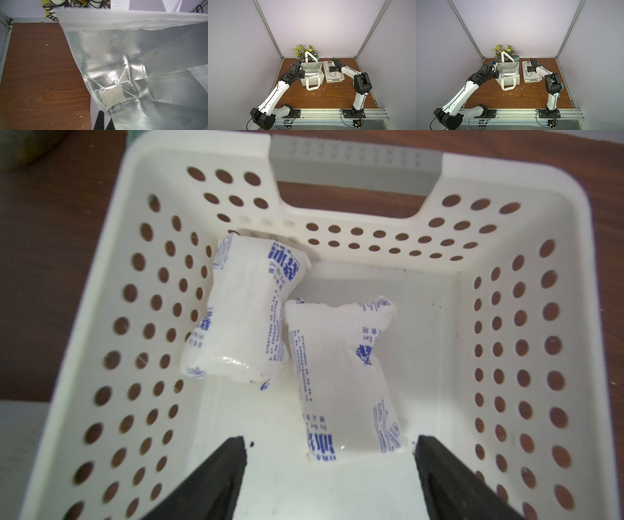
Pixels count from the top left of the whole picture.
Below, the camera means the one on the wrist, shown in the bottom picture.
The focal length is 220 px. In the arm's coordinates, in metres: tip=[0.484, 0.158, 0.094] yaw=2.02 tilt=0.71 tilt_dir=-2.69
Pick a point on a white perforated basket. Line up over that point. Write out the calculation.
White perforated basket: at (202, 146)
Going straight down, the gripper lands at: (323, 436)
Error right in the image ≈ -0.063 m
Error up in the image ≈ 0.135 m
Image right, in the arm's axes = (cos(yaw), sin(yaw)) = (cos(2.02), sin(2.02)) = (-0.434, 0.901)
Image up, in the arm's axes = (-sin(yaw), cos(yaw)) = (-0.901, -0.434)
Move = error right × image right + error up × image up = -0.063 × (-0.434, 0.901) + 0.135 × (-0.901, -0.434) = (-0.094, -0.115) m
New position = tip + move = (0.484, 0.158) + (-0.094, -0.115) = (0.390, 0.043) m
Length of the move = √((-0.094)² + (-0.115)²) = 0.149 m
Already lined up (within 0.02 m)? 0.149 ≥ 0.02, so no
